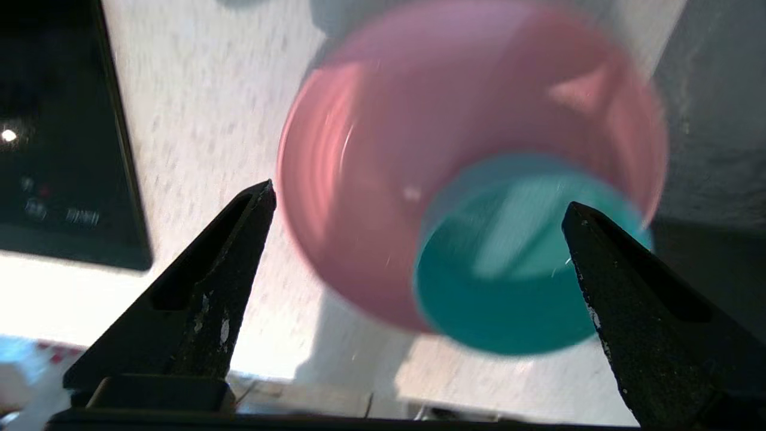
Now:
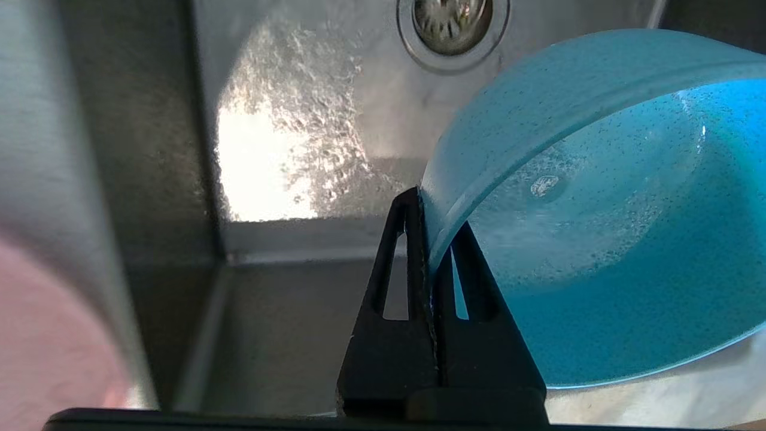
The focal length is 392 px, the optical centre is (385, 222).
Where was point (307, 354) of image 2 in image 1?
hidden
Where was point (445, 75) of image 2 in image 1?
out of view
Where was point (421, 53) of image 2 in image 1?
out of view
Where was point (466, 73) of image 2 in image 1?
out of view
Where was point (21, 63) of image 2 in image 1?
out of view
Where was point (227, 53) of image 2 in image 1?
out of view
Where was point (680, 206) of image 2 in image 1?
out of view
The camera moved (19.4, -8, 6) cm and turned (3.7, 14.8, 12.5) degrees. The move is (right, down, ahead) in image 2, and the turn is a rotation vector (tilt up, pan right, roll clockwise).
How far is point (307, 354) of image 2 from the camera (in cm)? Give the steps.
Same point in image 1: hidden, so can't triangulate
Estimated depth: about 32.0 cm
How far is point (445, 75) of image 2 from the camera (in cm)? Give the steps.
Same point in image 1: out of view, so can't triangulate
Estimated depth: about 39.8 cm
